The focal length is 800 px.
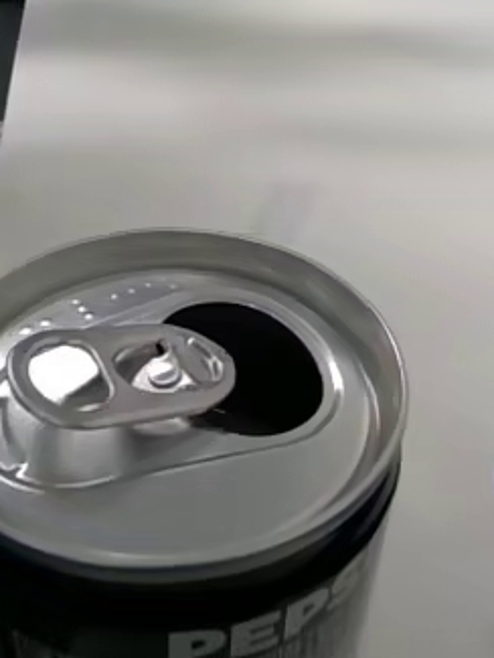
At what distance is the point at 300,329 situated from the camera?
0.093 meters

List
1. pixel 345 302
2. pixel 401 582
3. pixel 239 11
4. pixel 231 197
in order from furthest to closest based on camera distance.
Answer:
pixel 239 11 > pixel 231 197 > pixel 401 582 > pixel 345 302

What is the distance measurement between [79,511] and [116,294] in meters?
0.032

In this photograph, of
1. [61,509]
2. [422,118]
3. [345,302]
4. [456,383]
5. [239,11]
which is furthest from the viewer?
[239,11]

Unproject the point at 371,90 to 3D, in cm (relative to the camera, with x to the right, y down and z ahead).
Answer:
(6.5, -12.5, 40.9)

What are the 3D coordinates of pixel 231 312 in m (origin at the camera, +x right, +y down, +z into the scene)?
(-0.002, -0.002, 0.096)

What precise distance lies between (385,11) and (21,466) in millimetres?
510

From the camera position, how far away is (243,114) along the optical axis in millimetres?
380

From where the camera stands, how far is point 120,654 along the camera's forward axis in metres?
0.075

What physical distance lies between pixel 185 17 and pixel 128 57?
81 mm

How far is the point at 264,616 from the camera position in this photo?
7.5 cm

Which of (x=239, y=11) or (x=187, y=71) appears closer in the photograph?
(x=187, y=71)

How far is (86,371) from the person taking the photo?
85 mm

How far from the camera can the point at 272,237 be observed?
0.294m

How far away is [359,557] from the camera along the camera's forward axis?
80 mm

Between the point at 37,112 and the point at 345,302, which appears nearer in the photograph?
the point at 345,302

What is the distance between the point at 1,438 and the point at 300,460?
1.15 inches

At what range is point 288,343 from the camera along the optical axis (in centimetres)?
9.3

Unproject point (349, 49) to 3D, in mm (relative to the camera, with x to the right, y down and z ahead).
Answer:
(60, -163, 455)

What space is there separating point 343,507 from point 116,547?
0.81 inches

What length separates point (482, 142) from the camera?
1.198ft

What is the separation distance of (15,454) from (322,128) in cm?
31.8

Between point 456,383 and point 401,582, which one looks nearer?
point 401,582
